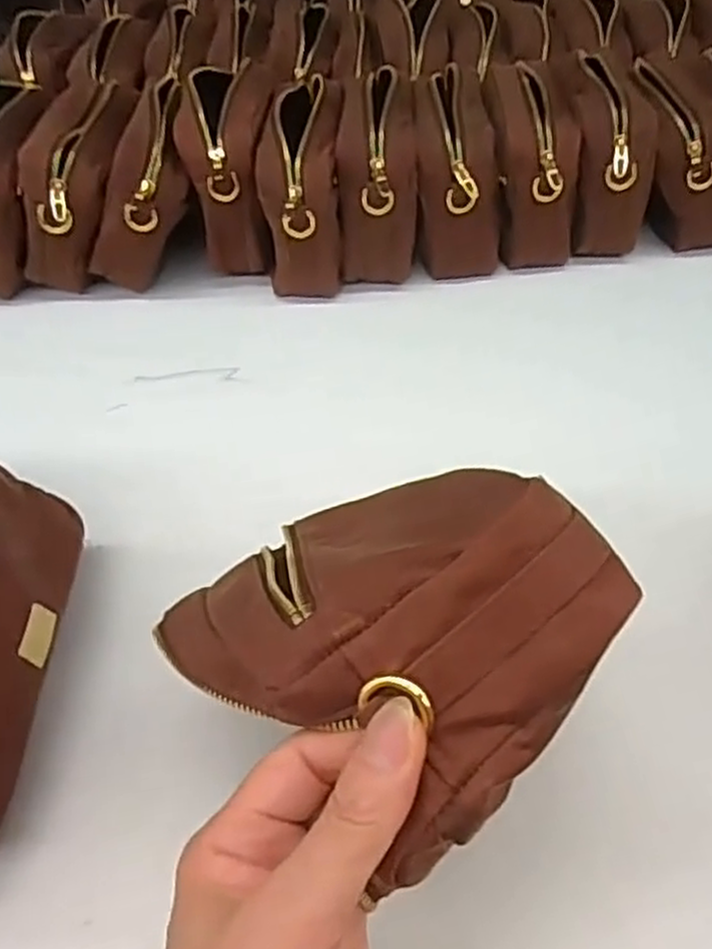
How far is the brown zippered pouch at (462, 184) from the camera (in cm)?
63.4
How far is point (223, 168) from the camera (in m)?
0.595
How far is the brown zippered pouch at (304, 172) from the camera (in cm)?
60.6
